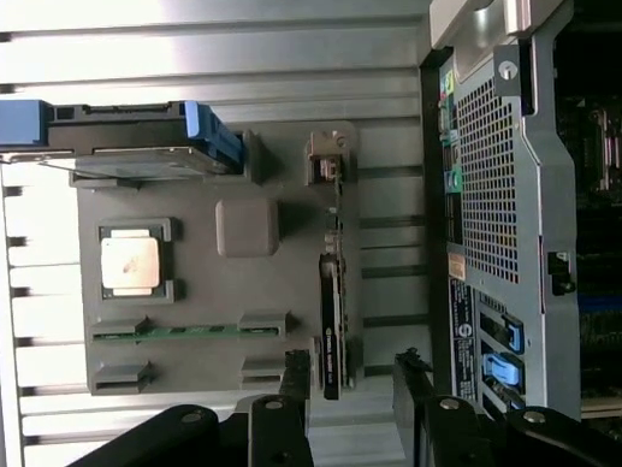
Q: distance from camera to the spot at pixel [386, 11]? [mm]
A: 369 mm or so.
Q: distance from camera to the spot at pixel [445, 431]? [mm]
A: 94 mm or so.
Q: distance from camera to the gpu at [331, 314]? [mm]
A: 300 mm or so.
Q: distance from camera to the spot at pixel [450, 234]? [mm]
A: 348 mm or so.
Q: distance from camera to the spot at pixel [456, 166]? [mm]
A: 327 mm or so.
